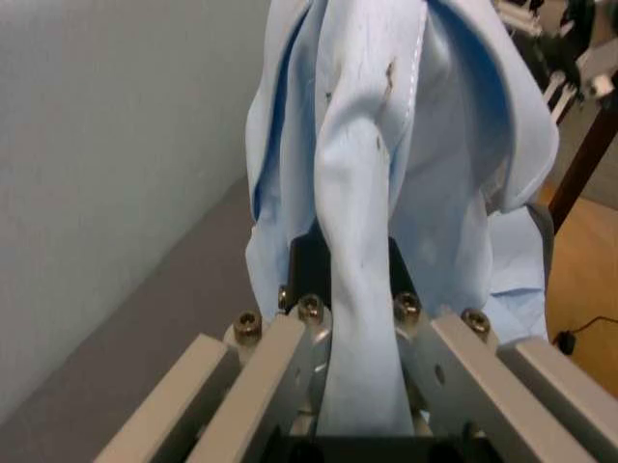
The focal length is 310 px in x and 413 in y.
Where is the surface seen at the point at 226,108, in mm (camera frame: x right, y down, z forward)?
(-165, -193, 641)

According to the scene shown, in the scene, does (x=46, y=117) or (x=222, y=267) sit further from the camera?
(x=222, y=267)

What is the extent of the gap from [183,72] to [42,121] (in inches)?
8.58

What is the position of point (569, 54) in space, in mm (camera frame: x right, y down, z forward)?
(382, -196, 452)

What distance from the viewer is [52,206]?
16.96 inches

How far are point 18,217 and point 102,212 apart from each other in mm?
101

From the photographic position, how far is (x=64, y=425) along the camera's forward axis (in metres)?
0.414

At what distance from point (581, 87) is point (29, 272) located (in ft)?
2.658

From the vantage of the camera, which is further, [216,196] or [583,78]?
[216,196]

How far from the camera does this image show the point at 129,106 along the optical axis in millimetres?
485

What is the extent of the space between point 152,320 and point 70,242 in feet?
0.479

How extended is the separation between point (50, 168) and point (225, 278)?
272 mm

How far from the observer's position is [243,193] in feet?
2.210

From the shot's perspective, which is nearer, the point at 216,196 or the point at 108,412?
the point at 108,412

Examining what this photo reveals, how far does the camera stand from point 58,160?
1.392 ft

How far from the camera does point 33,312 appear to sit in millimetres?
440

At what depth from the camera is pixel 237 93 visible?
656 mm

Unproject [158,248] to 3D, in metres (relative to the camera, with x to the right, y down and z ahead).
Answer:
(-0.277, 0.021, 0.584)

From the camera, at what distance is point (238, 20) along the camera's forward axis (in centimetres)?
61.5

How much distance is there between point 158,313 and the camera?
1.696ft

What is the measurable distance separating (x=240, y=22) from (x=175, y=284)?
0.402m
